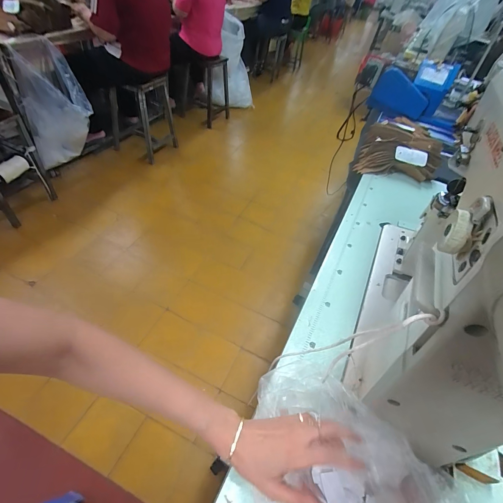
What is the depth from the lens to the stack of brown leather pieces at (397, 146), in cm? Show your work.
Edges: (352, 162), (440, 162)
Real span across the view ≈ 31.6 cm
Apparent span = 440 - 352 = 88 px
Focal length ≈ 270 px
Depth = focal length * real span / apparent span = 270 * 31.6 / 88 = 97.0 cm
